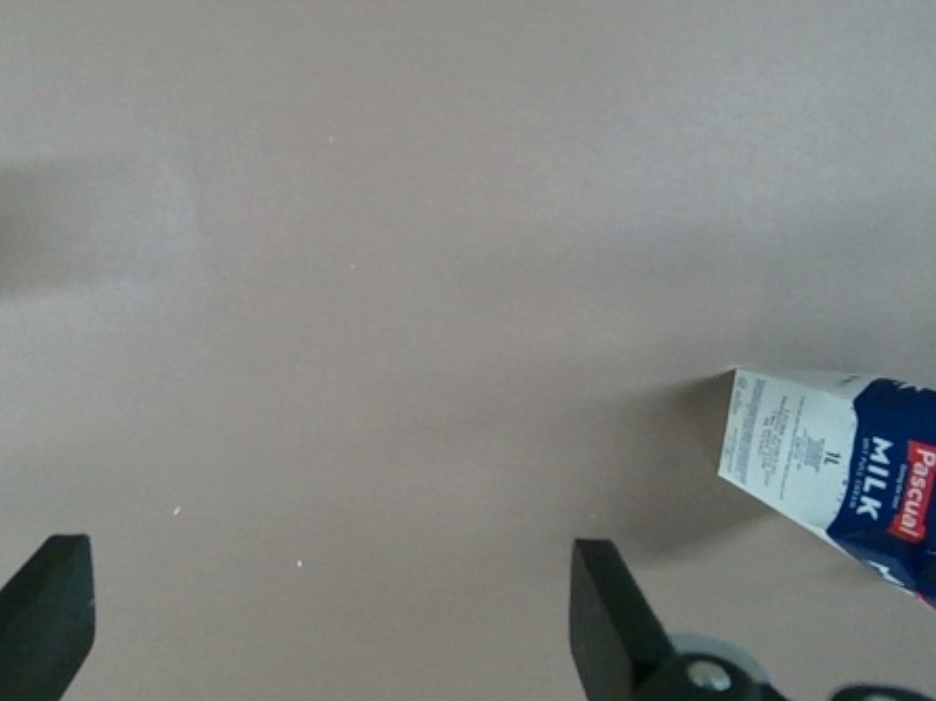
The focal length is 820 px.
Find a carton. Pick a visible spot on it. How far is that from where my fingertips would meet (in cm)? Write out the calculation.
Where the fingertips would meet: pixel (331, 587), depth ≈ 16.4 cm
Carton: pixel (901, 475), depth ≈ 37.0 cm
Ahead = object depth - fingertip depth = 37.0 - 16.4 = 20.6 cm
Right of the fingertips ≈ 24.8 cm
Down from the fingertips ≈ 2.7 cm
Straight-line distance = √(ahead² + right² + down²) = √(20.6² + 24.8² + 2.7²) = 32.4 cm
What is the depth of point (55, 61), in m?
0.489
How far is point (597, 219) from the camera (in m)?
0.506
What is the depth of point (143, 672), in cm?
50.7
